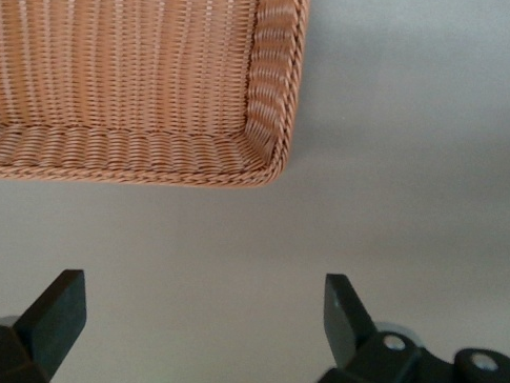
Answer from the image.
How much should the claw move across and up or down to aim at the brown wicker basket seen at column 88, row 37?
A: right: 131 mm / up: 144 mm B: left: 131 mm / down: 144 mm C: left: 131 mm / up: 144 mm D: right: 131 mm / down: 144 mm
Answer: C
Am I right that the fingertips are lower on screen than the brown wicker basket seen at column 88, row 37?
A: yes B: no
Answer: A
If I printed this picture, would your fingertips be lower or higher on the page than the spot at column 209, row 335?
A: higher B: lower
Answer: A
